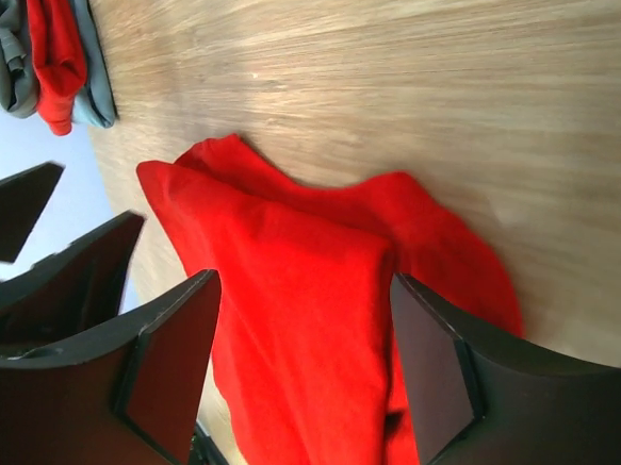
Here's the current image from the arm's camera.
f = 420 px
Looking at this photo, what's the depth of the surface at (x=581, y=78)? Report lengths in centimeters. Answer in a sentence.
The surface at (x=581, y=78) sits 9.8 centimeters from the camera.
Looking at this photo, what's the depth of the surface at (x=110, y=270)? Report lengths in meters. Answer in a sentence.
The distance between the lens and the surface at (x=110, y=270) is 0.244 meters.
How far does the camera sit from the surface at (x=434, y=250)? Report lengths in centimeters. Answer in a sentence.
From the lens, the surface at (x=434, y=250) is about 14.4 centimeters away.
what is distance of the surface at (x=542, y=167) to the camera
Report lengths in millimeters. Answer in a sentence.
From the lens, the surface at (x=542, y=167) is about 112 millimeters away.
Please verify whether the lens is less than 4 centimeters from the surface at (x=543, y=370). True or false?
False
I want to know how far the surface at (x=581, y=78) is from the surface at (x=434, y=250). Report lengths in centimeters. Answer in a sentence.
The distance of the surface at (x=581, y=78) from the surface at (x=434, y=250) is about 6.7 centimeters.
